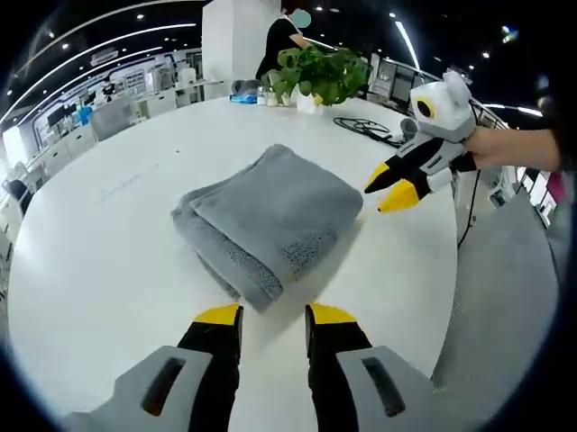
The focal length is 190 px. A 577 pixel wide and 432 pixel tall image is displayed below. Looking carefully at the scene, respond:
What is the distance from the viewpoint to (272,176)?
23.5 centimetres

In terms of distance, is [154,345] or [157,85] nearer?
[154,345]

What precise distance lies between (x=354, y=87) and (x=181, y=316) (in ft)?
2.440

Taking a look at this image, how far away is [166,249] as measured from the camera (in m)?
0.198

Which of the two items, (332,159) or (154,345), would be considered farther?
(332,159)

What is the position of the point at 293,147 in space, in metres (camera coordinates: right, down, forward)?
(0.025, -0.163, 0.407)

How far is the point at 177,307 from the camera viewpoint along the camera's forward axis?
0.501 feet

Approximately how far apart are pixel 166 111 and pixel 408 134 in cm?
261.5

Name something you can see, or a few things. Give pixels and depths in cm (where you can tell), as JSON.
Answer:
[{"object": "round white table", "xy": [99, 261]}, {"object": "black cable", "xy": [365, 126]}, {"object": "potted plant", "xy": [315, 67], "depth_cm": 48.6}, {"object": "grey towel", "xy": [270, 220], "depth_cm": 18.4}, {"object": "person", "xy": [284, 36]}]

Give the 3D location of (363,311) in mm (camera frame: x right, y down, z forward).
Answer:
(82, 93, 164)

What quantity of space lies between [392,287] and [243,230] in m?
0.176

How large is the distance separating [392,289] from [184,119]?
792 mm

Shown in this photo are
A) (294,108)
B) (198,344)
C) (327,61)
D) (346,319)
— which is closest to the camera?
(198,344)

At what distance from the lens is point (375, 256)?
0.214 metres

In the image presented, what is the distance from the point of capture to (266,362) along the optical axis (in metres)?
0.128

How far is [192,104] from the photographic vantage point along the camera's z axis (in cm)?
79.0

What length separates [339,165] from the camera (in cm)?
36.6

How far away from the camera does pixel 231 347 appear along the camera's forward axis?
6.5 cm
